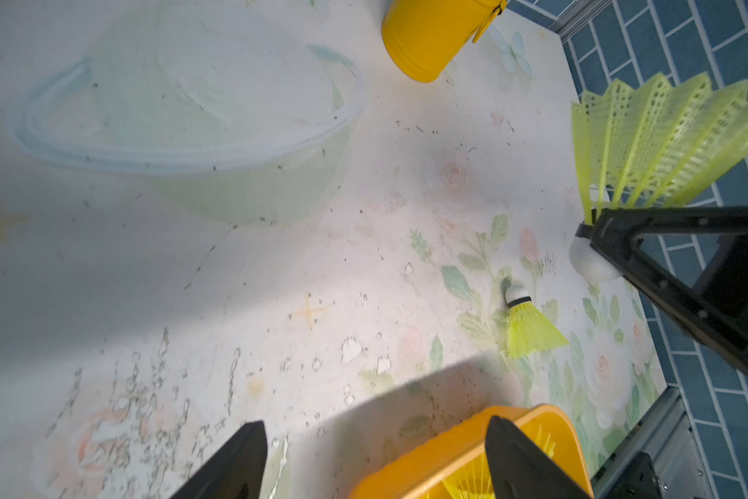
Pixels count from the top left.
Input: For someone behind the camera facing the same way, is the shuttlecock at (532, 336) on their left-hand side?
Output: no
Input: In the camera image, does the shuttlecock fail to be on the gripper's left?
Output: yes
